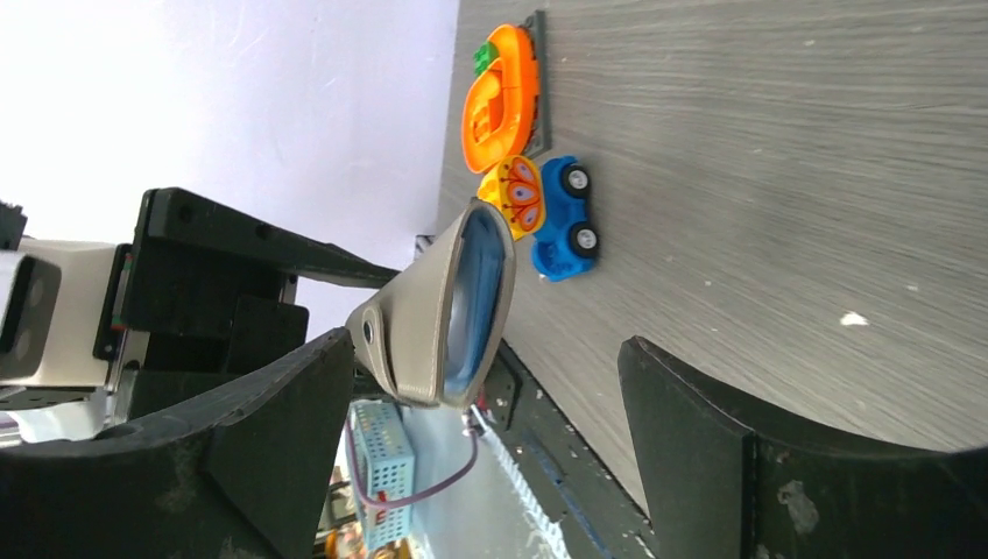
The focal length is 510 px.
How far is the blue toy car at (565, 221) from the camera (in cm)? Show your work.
True size ≈ 9.7 cm
Opposite edges: (565, 156), (565, 278)
Size in the image = 278 − 156 = 122 px
Distance from the camera = focal length × true size ÷ size in the image = 510 × 9.7 ÷ 122 = 40.5 cm
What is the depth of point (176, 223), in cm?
20.6
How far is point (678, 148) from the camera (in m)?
0.31
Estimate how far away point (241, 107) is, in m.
0.66
